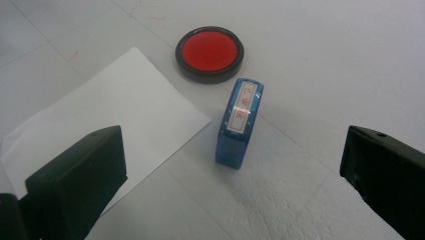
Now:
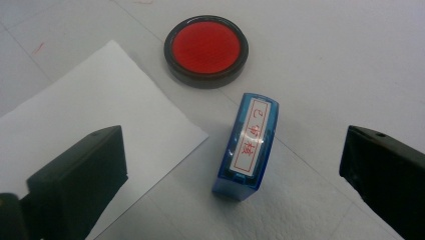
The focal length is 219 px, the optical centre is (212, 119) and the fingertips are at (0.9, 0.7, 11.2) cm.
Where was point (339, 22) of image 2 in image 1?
[320, 29]
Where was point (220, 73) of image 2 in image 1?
[220, 70]
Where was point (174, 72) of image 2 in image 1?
[184, 71]
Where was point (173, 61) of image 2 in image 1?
[183, 62]
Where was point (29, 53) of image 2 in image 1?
[67, 59]
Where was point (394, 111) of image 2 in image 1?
[367, 99]
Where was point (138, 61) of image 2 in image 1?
[155, 63]
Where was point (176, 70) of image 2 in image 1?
[185, 69]
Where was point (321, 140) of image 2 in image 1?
[305, 123]
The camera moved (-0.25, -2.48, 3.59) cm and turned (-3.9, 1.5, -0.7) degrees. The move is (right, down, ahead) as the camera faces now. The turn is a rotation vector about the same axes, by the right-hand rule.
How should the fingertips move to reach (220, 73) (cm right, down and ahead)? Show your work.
Match in image 1: (220, 70)
Lens distortion: small
With the camera's turn undone = (220, 70) rotated by (3.9, -1.5, 0.7) degrees = (215, 54)
Parallax in y = 54 - 73 = -19 px
Pixels from centre = 54 - 119 = -65 px
Depth = (focal length * move down - pixels from centre * move ahead) / parallax = (219 * (-2.48) - (-65) * 3.59) / (-19) = (-543.12 - (-233.35)) / (-19) = -309.77 / (-19) = 16.3 cm
Right of the camera = (x - centre x) * depth / focal length = (220 - 212) * 16.3 / 219 = 0.6 cm
Down from the camera = (y - centre y) * depth / focal length = (73 - 119) * 16.3 / 219 = -3.4 cm
From the fingertips = (right, down, depth) - fingertips = (0.6, -3.4, 16.3) - (0.9, 0.7, 11.2) = (-0.3, -4.1, 5.1) cm
Between the fingers? no
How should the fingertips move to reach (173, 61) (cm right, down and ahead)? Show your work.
Match in image 1: (183, 62)
Lens distortion: small
With the camera's turn undone = (183, 62) rotated by (3.9, -1.5, 0.7) degrees = (177, 45)
Parallax in y = 45 - 61 = -16 px
Pixels from centre = 45 - 119 = -74 px
Depth = (focal length * move down - pixels from centre * move ahead) / parallax = (219 * (-2.48) - (-74) * 3.59) / (-16) = (-543.12 - (-265.66)) / (-16) = -277.46 / (-16) = 17.3 cm
Right of the camera = (x - centre x) * depth / focal length = (173 - 212) * 17.3 / 219 = -3.1 cm
Down from the camera = (y - centre y) * depth / focal length = (61 - 119) * 17.3 / 219 = -4.6 cm
From the fingertips = (right, down, depth) - fingertips = (-3.1, -4.6, 17.3) - (0.9, 0.7, 11.2) = (-4.0, -5.3, 6.1) cm
Between the fingers? no
